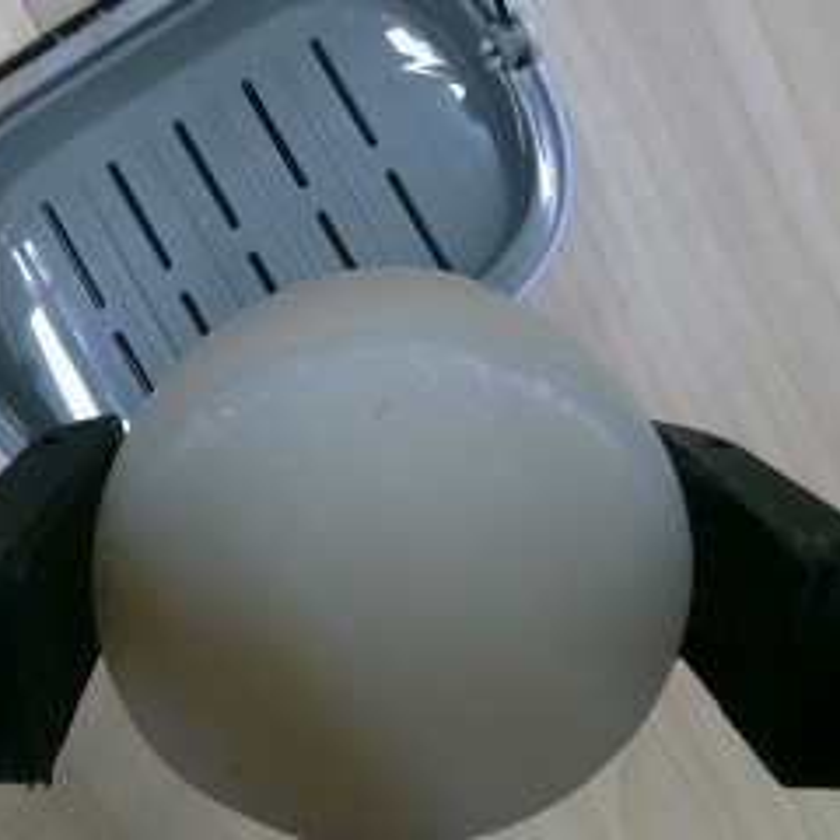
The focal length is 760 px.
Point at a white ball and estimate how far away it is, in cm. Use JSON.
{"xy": [397, 554], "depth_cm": 7.4}
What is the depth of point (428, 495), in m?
0.07
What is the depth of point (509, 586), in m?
0.07
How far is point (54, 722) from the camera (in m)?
0.07
